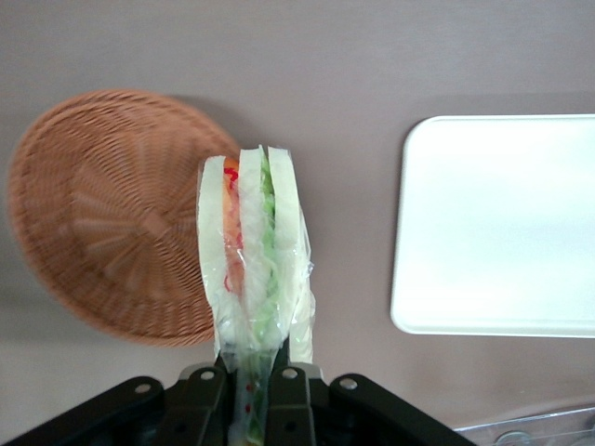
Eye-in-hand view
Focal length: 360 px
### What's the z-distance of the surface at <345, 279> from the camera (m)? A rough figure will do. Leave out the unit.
0.45

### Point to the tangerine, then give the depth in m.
Not in this picture.

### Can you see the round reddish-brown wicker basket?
Yep.

